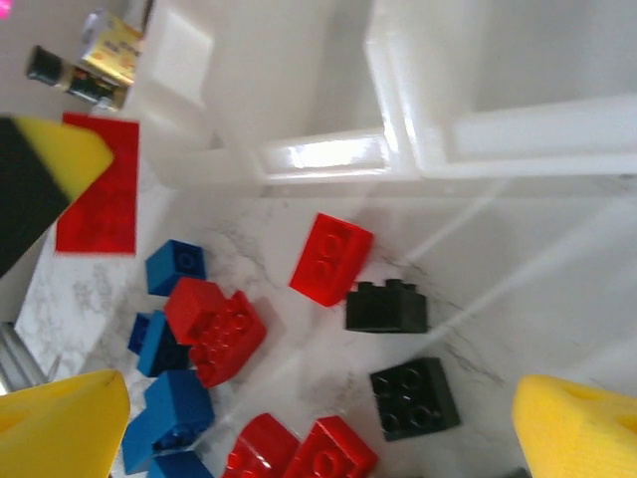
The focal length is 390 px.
### Order the studs-up black brick at (414, 400) and the small can at (111, 44) by distance to the camera: which is closest?
Pretty sure it's the studs-up black brick.

### Tell me the width of the studs-up black brick at (414, 400) in the real world.
3.5 centimetres wide.

